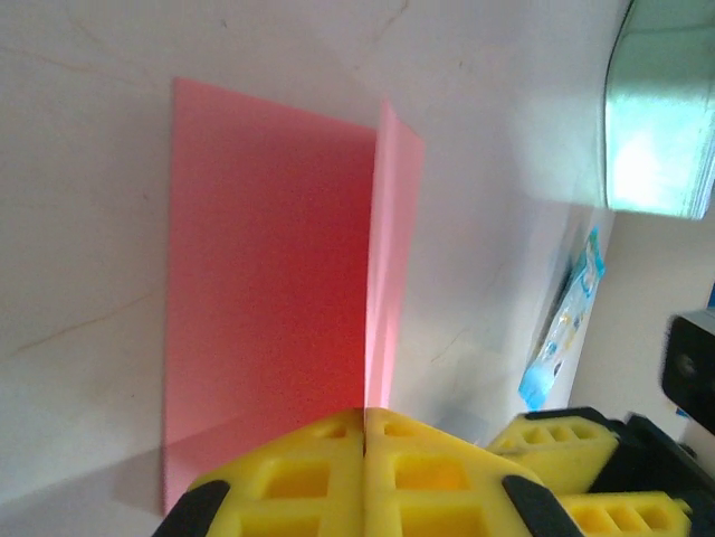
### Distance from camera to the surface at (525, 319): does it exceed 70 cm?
No

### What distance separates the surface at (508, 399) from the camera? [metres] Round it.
0.35 m

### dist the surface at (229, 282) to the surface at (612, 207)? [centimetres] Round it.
52 cm

